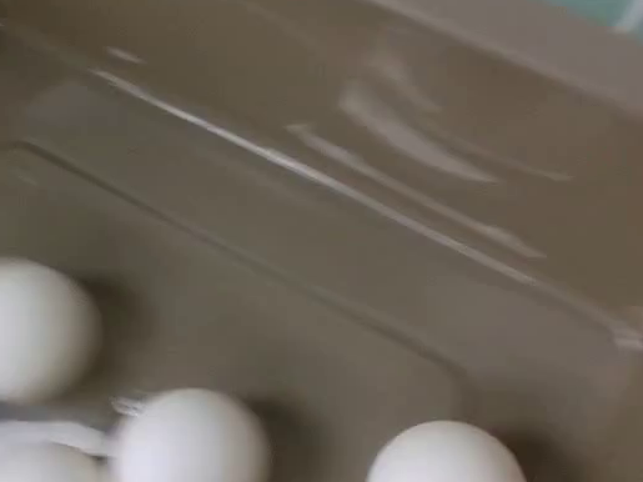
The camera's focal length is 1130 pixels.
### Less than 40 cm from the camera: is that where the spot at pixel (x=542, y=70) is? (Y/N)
Y

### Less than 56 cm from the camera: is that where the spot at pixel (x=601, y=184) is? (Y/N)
Y

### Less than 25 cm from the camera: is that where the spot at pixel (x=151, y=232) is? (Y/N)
N

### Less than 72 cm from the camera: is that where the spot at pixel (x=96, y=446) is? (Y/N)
Y

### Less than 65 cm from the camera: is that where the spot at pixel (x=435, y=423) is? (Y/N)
Y

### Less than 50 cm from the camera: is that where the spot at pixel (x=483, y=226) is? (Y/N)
Y

